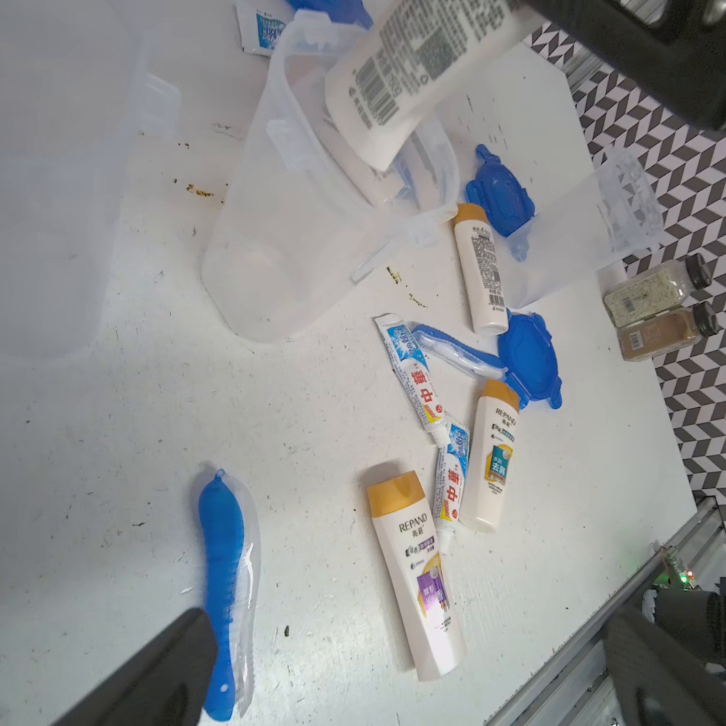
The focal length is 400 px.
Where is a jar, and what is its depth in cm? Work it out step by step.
Pixel: (656, 291)
Edge pixels: (649, 268), (666, 310)
Apparent size = √((666 − 649)² + (310 − 268)²) = 45 px
Real size ≈ 5.6 cm
Distance = focal length × real size ÷ apparent size = 400 × 5.6 ÷ 45 = 49.8 cm
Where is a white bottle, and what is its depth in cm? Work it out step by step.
Pixel: (402, 518)
Edge pixels: (392, 584), (441, 570)
Apparent size = √((441 − 392)² + (584 − 570)²) = 51 px
Real size ≈ 3.4 cm
Distance = focal length × real size ÷ apparent size = 400 × 3.4 ÷ 51 = 26.7 cm
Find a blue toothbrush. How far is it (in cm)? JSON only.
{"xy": [221, 515], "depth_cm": 20.6}
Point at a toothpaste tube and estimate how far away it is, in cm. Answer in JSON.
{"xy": [406, 356], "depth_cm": 31.8}
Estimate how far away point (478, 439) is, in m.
0.340
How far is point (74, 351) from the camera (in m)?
0.198
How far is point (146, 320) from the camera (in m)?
0.221
